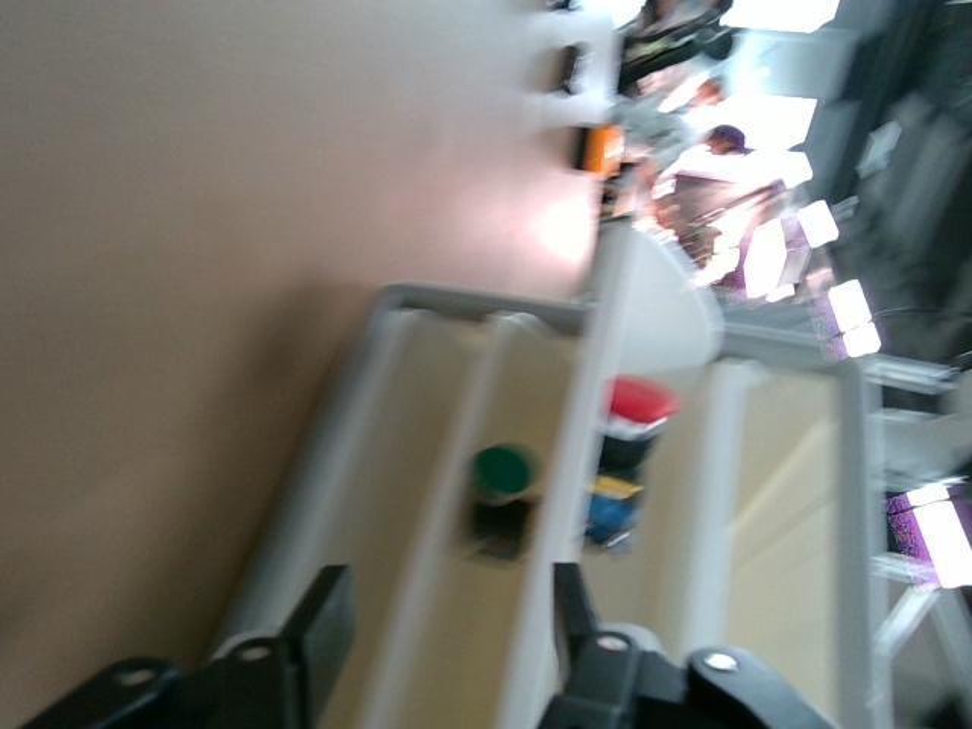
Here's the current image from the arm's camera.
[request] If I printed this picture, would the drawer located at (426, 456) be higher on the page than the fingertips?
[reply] yes
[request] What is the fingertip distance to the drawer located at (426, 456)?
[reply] 9.4 inches
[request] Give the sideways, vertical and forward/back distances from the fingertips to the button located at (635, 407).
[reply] right: 3.2 inches, up: 1.3 inches and forward: 5.1 inches
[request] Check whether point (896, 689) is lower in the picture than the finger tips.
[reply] yes
